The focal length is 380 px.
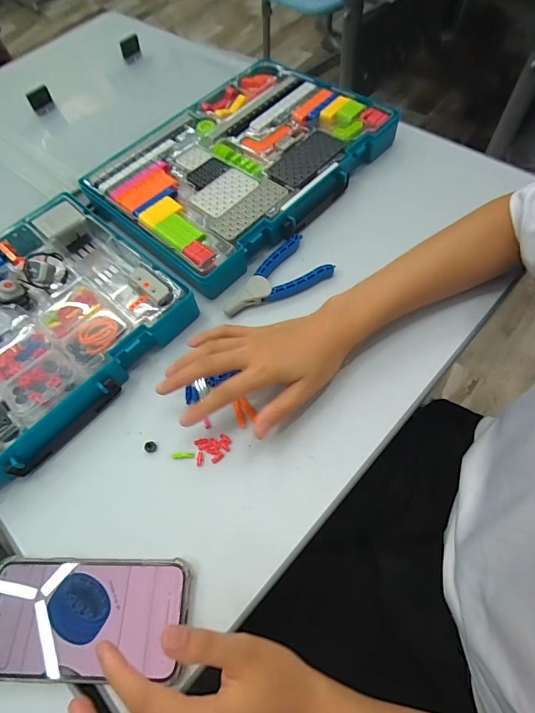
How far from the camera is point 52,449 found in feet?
1.196

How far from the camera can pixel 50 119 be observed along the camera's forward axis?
64.3 cm

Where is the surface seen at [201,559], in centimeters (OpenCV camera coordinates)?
(-5.5, 16.8, 31.2)

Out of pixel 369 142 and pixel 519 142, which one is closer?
pixel 369 142

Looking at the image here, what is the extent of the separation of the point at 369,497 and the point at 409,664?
16.7 cm

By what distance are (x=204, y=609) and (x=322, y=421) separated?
7.09 inches

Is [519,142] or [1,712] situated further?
[519,142]

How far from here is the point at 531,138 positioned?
1218 mm

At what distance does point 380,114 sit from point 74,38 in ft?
1.688

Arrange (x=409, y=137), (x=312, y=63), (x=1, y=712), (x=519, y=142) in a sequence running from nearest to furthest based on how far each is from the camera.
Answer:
(x=1, y=712), (x=409, y=137), (x=519, y=142), (x=312, y=63)

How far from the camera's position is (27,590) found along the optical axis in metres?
0.305

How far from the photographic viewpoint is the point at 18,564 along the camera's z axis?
0.314 m

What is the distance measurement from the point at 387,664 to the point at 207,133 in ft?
2.186

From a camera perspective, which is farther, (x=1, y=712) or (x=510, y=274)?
(x=510, y=274)

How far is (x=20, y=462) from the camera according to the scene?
341 millimetres

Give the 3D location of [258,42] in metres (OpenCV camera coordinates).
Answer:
(-0.041, -1.406, 1.686)

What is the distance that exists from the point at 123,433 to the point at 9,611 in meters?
0.159

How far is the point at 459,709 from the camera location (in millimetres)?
370

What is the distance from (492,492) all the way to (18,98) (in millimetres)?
831

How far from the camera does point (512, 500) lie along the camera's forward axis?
12.02 inches

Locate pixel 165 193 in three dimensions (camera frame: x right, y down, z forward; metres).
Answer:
(-0.126, -0.201, 0.465)

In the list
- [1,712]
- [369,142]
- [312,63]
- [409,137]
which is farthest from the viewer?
[312,63]

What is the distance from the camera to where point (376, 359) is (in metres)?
0.374
